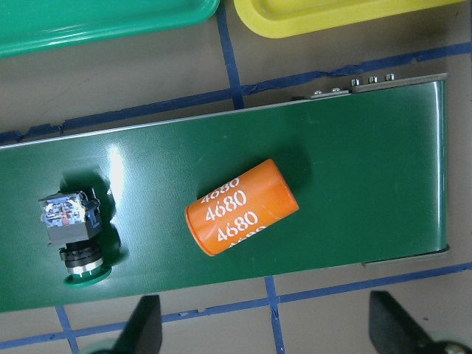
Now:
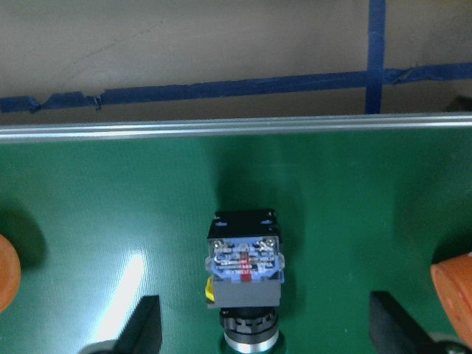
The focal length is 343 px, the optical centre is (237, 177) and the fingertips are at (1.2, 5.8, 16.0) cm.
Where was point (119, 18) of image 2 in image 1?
[69, 74]
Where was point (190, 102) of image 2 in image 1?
[121, 121]
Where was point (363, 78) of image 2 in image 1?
[229, 93]
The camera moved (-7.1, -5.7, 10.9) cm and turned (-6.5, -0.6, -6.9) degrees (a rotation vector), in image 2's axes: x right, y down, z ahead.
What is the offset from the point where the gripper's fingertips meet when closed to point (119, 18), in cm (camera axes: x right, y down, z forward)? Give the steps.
Same point in image 1: (69, 74)
Lens distortion: small
Without the rotation = (69, 74) rotated by (6.5, 0.6, 6.9) degrees = (82, 10)
Parallax in x = 82 − 119 = -37 px
Pixels from centre = 82 − 237 = -155 px
Depth = (focal length × move right − pixels from centre × move ahead) ÷ parallax = (343 × (-7.1) − (-155) × 10.9) ÷ (-37) = (-2435.3 − (-1689.5)) ÷ (-37) = -745.8 ÷ (-37) = 20.2 cm
Right of the camera = (x − centre x) × depth ÷ focal length = (119 − 237) × 20.2 ÷ 343 = -6.9 cm
Down from the camera = (y − centre y) × depth ÷ focal length = (18 − 177) × 20.2 ÷ 343 = -9.4 cm
Offset = (right, down, depth) − fingertips = (-6.9, -9.4, 20.2) − (1.2, 5.8, 16.0) = (-8.1, -15.2, 4.2) cm
If I closed now, would that point be between the fingertips? no
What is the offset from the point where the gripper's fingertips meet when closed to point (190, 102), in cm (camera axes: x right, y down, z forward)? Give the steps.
Same point in image 1: (121, 121)
Lens distortion: small
Without the rotation = (121, 121) rotated by (6.5, 0.6, 6.9) degrees = (132, 67)
Parallax in x = 132 − 190 = -58 px
Pixels from centre = 132 − 237 = -105 px
Depth = (focal length × move right − pixels from centre × move ahead) ÷ parallax = (343 × (-7.1) − (-105) × 10.9) ÷ (-58) = (-2435.3 − (-1144.5)) ÷ (-58) = -1290.8 ÷ (-58) = 22.3 cm
Right of the camera = (x − centre x) × depth ÷ focal length = (190 − 237) × 22.3 ÷ 343 = -3.1 cm
Down from the camera = (y − centre y) × depth ÷ focal length = (102 − 177) × 22.3 ÷ 343 = -4.9 cm
Offset = (right, down, depth) − fingertips = (-3.1, -4.9, 22.3) − (1.2, 5.8, 16.0) = (-4.3, -10.7, 6.3) cm
If I closed now, would that point be between the fingertips? no
